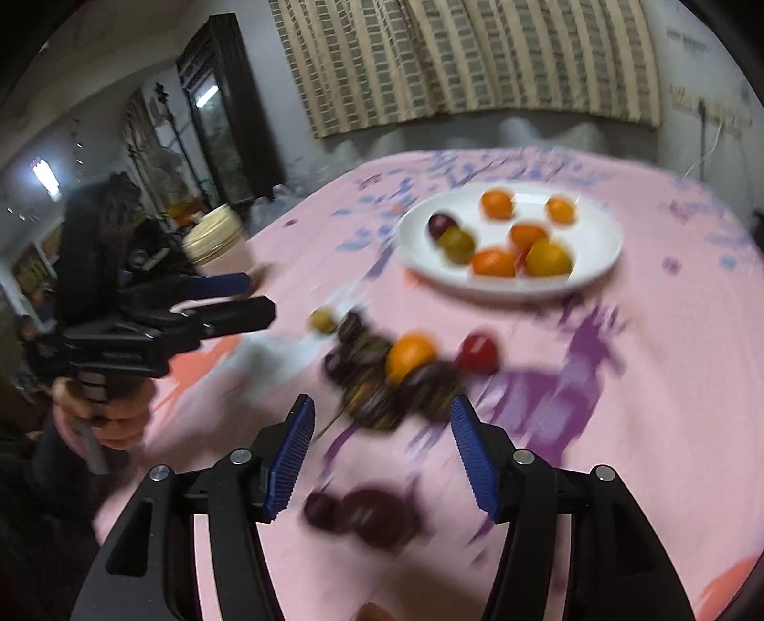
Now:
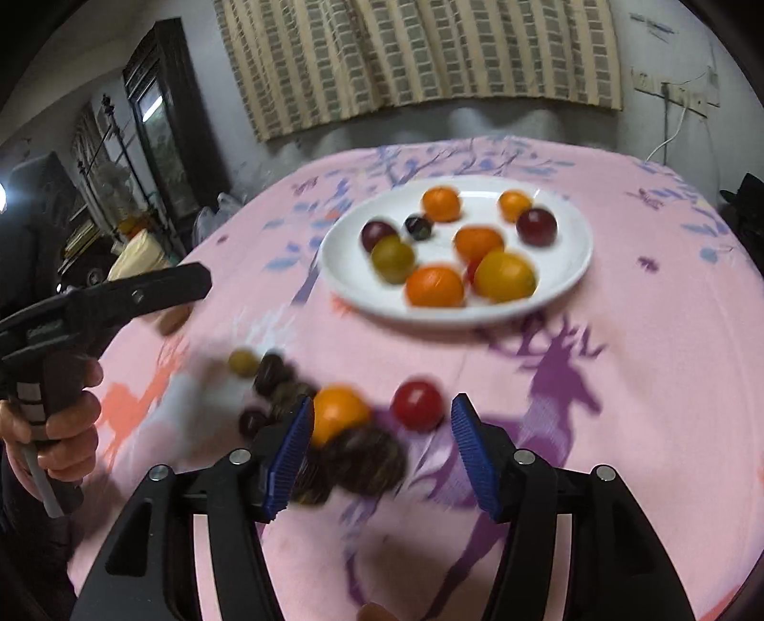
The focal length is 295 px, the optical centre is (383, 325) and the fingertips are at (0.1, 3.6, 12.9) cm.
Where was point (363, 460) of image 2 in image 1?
[434, 392]
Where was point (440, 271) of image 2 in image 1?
[496, 254]
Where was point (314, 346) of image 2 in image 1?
[389, 309]
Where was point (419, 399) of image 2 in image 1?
[480, 349]
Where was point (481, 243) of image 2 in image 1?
[531, 237]
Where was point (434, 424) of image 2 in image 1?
[492, 370]
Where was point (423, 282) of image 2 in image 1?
[485, 260]
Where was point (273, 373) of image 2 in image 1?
[355, 326]
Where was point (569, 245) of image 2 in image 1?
[603, 242]
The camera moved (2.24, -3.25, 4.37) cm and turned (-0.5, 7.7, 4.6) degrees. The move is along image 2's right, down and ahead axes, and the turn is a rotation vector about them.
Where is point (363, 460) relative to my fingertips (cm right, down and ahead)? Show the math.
In image 1: (434, 392)
Lens distortion: too large to triangulate
Estimated depth ≈ 12.9 cm
Right of the camera ≈ -1.0 cm
Down from the camera ≈ 6.4 cm
From the fingertips = (right, down, depth) - fingertips = (-1.0, 6.4, 12.9) - (0.1, 3.6, 12.9) = (-1.1, 2.8, 0.0) cm
Between the fingers? no
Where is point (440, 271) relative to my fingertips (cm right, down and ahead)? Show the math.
In image 1: (496, 254)
Lens distortion: too large to triangulate
Estimated depth ≈ 18.7 cm
Right of the camera = (x - centre x) * depth / focal length = (440 - 383) * 18.7 / 295 = 3.6 cm
Down from the camera = (y - centre y) * depth / focal length = (271 - 325) * 18.7 / 295 = -3.4 cm
From the fingertips = (right, down, depth) - fingertips = (3.6, -3.4, 18.7) - (0.1, 3.6, 12.9) = (3.5, -7.0, 5.8) cm
Between the fingers? no
